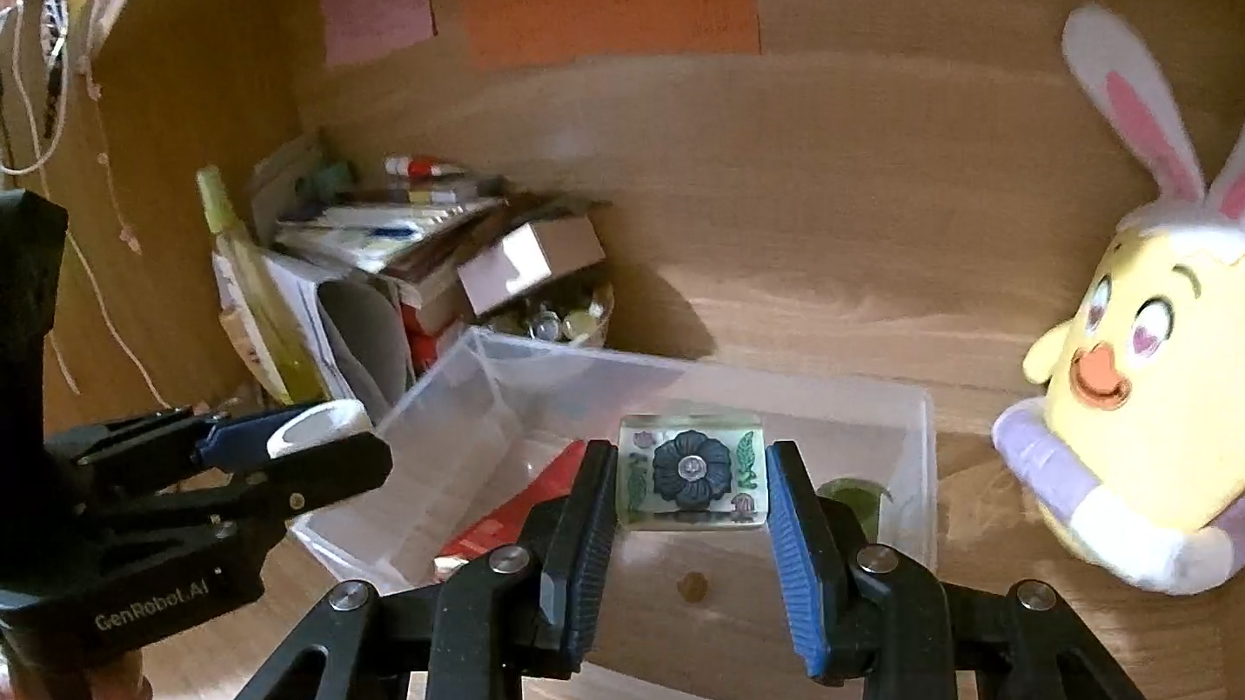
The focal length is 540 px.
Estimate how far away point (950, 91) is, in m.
0.241
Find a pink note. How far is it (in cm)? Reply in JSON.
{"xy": [374, 5], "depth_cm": 32.2}
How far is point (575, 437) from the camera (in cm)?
32.4
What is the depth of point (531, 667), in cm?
6.3
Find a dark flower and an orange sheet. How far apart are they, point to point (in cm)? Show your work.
Dark flower: pixel (693, 476), depth: about 11.7 cm
Orange sheet: pixel (674, 2), depth: about 26.6 cm
Gap in the image plane: about 21.8 cm
Depth gap = 26.6 - 11.7 = 14.9 cm
Total distance = sqrt(gap in the image plane^2 + depth gap^2) = sqrt(21.8^2 + 14.9^2) = 26.4 cm
